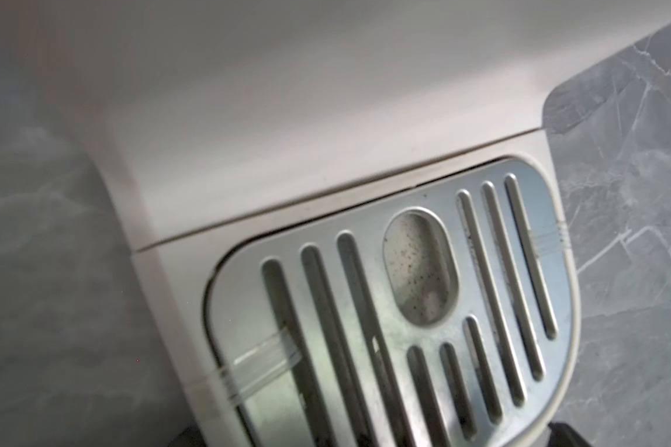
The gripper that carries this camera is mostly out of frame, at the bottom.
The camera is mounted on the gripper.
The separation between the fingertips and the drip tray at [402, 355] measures 0.9 inches.
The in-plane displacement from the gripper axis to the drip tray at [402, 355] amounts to 0.2 inches to the right and 0.8 inches up.
